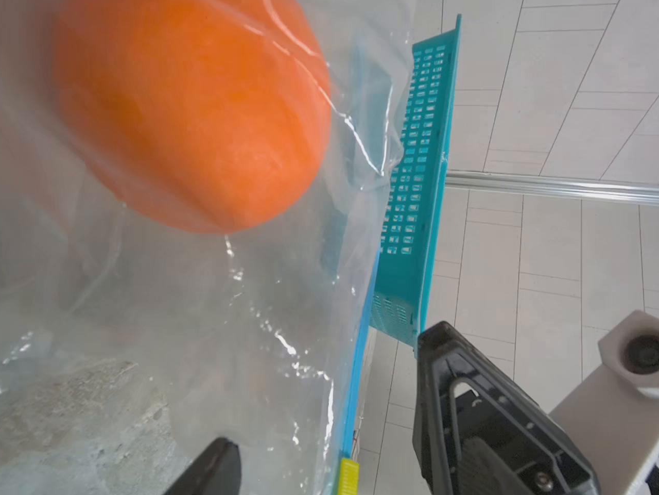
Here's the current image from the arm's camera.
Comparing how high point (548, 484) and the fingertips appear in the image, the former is lower.
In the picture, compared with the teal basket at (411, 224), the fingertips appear lower.
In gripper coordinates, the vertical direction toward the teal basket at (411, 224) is down.
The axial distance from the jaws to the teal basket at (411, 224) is 0.235 m.
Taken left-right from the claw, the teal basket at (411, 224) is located 0.057 m to the right.
